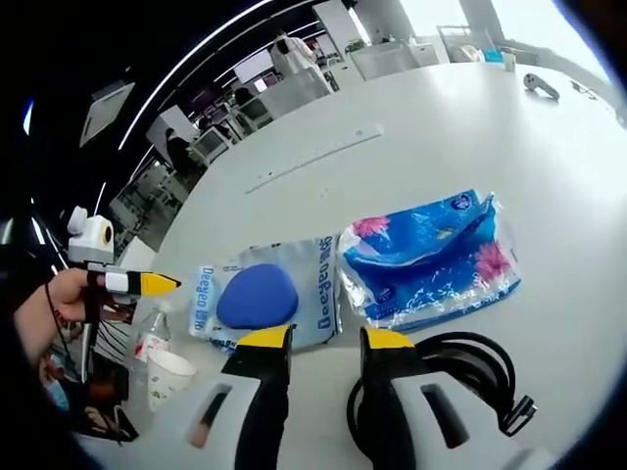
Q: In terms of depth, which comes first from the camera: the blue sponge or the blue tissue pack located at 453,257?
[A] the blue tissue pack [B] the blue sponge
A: A
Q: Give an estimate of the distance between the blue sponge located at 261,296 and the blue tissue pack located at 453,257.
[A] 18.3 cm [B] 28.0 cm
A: A
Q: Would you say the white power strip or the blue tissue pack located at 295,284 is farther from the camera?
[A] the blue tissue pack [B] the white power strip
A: B
